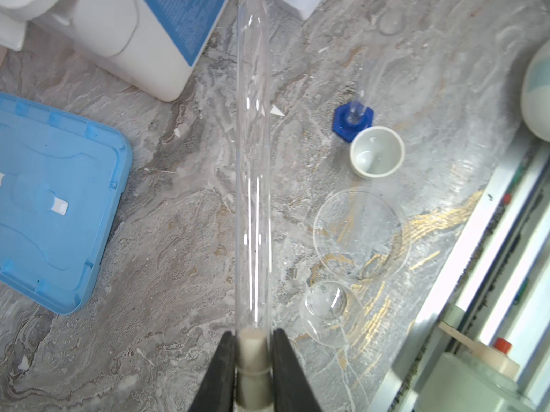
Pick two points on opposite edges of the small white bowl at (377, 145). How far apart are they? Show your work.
Real size ~ 4.6 cm
Edges: (377, 126), (377, 177)
Size in the image = 177 - 126 = 51 px
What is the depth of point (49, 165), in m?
0.348
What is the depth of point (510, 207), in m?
0.230
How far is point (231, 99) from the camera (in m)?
0.294
